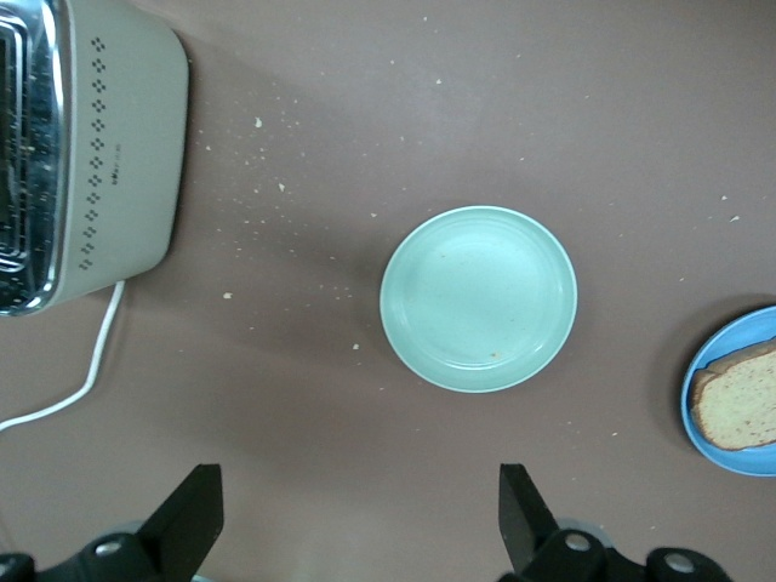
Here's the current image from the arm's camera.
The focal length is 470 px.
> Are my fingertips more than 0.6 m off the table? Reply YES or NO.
NO
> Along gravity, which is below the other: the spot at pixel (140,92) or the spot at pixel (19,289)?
the spot at pixel (140,92)
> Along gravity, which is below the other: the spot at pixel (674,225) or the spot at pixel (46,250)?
the spot at pixel (674,225)
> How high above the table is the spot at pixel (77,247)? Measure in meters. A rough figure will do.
0.16 m
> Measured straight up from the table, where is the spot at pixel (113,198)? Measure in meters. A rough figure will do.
0.12 m
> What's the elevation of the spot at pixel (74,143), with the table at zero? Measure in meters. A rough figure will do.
0.17 m
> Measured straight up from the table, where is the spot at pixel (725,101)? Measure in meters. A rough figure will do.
0.00 m
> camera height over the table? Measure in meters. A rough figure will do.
0.49 m
